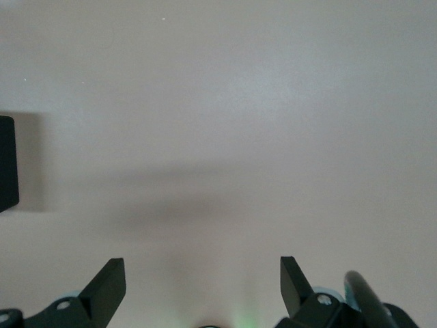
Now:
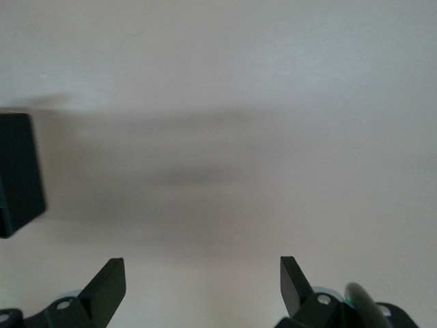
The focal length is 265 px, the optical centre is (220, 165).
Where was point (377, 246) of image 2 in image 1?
[300, 204]
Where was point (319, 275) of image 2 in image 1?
[259, 234]
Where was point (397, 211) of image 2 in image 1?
[310, 174]
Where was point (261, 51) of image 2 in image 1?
[203, 58]
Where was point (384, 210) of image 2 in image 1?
[301, 174]
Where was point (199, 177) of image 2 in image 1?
[159, 157]
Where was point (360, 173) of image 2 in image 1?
[281, 146]
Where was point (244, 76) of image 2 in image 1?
[191, 76]
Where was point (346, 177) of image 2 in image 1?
[271, 149]
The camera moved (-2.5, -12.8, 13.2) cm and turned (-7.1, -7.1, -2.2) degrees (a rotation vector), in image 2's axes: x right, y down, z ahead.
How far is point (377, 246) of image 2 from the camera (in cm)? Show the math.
Match in image 1: (300, 204)
Lens distortion: small
Without the rotation = (300, 204) rotated by (7.1, 7.1, 2.2) degrees = (335, 176)
Shift in y = 176 - 246 = -70 px
Pixels from centre = 176 - 165 = 11 px
Depth = (focal length * move down - pixels from centre * move ahead) / shift = (265 * (-12.8) - 11 * 13.2) / (-70) = (-3392 - 145.2) / (-70) = -3537.2 / (-70) = 50.5 cm
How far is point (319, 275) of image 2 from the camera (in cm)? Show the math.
Match in image 1: (259, 234)
Lens distortion: small
Without the rotation = (259, 234) rotated by (7.1, 7.1, 2.2) degrees = (290, 203)
Shift in y = 203 - 275 = -72 px
Pixels from centre = 203 - 165 = 38 px
Depth = (focal length * move down - pixels from centre * move ahead) / shift = (265 * (-12.8) - 38 * 13.2) / (-72) = (-3392 - 501.6) / (-72) = -3893.6 / (-72) = 54.1 cm
